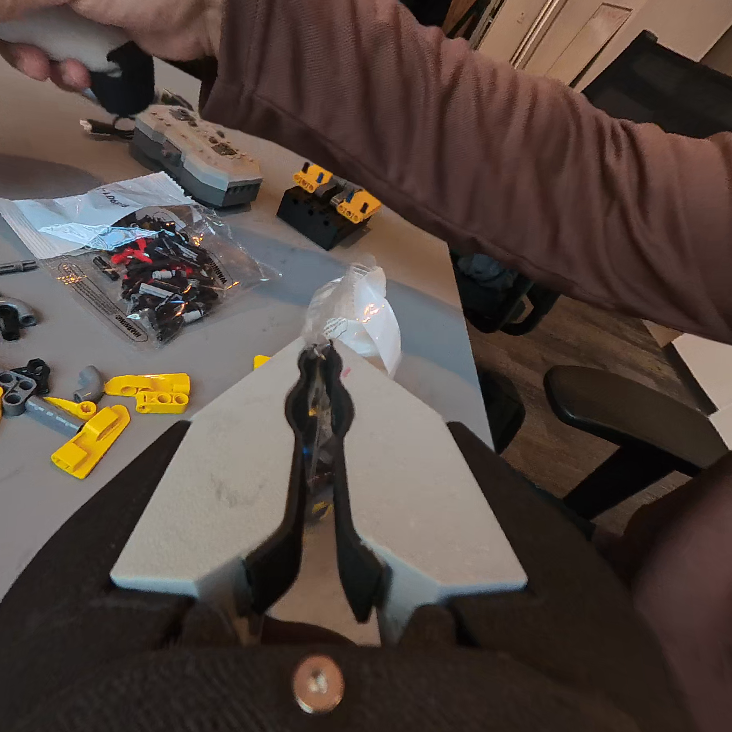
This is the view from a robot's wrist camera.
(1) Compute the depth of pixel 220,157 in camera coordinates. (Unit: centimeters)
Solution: About 32.7 cm
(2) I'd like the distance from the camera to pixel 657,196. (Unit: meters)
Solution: About 0.333 m
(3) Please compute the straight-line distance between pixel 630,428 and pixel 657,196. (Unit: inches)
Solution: About 8.0 in
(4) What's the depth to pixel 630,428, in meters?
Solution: About 0.426 m
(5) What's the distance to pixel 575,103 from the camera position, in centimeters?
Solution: About 31.9 cm
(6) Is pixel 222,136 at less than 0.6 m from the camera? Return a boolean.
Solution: True
